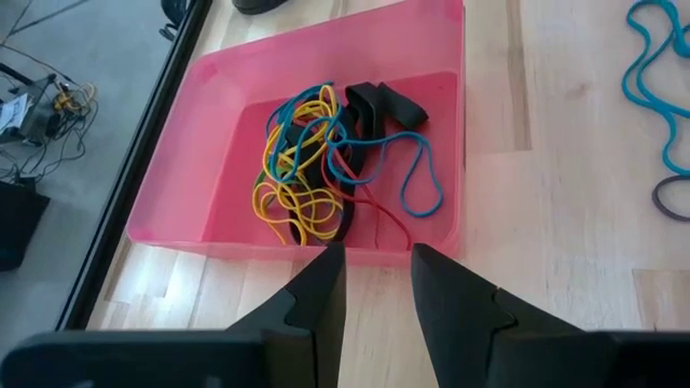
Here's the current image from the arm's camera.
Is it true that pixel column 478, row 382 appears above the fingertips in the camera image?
No.
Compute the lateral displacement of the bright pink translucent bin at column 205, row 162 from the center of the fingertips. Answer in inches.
5.9 in left, more or less.
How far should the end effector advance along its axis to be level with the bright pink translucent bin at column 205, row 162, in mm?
Still 234 mm.
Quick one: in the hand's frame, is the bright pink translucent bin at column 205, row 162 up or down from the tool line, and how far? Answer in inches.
The gripper should go 1.1 in down.
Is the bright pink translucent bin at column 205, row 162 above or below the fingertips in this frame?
In the frame, the bright pink translucent bin at column 205, row 162 is above the fingertips.
